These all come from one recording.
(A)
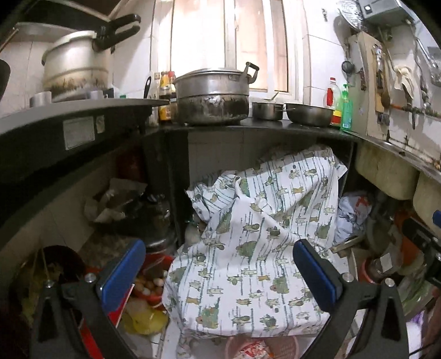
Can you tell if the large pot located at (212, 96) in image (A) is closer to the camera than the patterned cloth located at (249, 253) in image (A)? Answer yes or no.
Yes

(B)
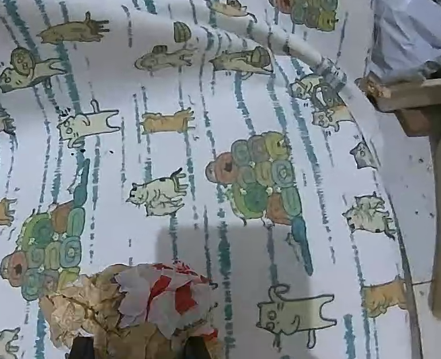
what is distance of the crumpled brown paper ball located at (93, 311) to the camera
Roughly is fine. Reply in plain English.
4 inches.

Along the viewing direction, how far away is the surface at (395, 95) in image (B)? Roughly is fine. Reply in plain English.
It's roughly 18 inches from the lens.

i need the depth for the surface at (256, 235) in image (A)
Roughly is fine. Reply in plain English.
It's roughly 20 inches from the lens.

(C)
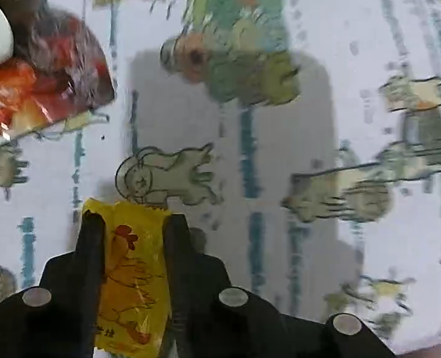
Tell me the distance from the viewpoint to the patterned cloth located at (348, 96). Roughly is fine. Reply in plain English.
Estimated at 6 inches.

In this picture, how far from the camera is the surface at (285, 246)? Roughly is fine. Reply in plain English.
Roughly 6 inches from the viewpoint.

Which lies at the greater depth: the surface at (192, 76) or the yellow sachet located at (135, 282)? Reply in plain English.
Probably the surface at (192, 76).

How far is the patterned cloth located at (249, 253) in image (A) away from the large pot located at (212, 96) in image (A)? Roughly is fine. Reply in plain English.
They're about 20 inches apart.

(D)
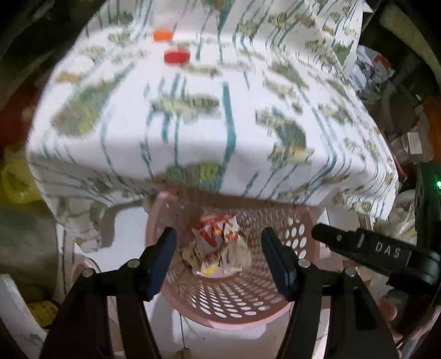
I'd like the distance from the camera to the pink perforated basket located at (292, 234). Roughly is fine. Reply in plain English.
Depth: 11 inches.

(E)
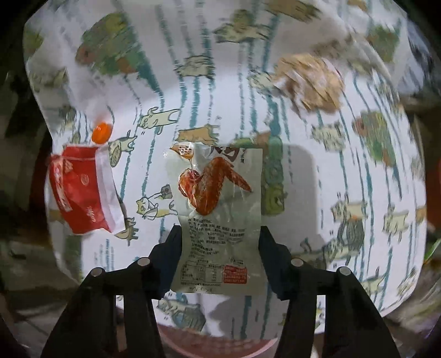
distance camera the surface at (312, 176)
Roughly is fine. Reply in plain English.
It's about 5 inches away.

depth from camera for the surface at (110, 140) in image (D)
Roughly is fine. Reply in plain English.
I'd estimate 4 inches.

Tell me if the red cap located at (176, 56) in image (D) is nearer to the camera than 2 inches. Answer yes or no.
No

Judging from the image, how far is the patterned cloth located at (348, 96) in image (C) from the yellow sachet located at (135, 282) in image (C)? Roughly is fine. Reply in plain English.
5 inches or so.

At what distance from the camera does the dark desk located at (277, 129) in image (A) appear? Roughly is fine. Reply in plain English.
20 inches.

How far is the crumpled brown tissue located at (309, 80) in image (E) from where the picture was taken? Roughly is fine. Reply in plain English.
Somewhere near 5 inches.

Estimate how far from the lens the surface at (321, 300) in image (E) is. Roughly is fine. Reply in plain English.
Its depth is about 4 inches.

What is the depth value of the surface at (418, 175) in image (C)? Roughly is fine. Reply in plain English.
Roughly 6 inches.

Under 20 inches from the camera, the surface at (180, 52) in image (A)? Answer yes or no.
No

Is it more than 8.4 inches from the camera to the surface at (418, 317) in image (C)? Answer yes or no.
No

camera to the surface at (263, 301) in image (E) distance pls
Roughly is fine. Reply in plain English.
About 5 inches from the camera.

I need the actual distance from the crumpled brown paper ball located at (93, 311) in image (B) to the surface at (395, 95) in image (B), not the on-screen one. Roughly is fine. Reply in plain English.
roughly 19 inches

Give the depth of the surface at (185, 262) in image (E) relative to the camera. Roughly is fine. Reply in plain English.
About 4 inches from the camera.

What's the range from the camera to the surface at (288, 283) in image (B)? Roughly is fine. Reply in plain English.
I'd say 8 inches.

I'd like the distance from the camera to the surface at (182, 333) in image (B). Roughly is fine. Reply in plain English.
I'd say 4 inches.

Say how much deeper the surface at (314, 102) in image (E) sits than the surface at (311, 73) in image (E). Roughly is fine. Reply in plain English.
Around 1 inch deeper.

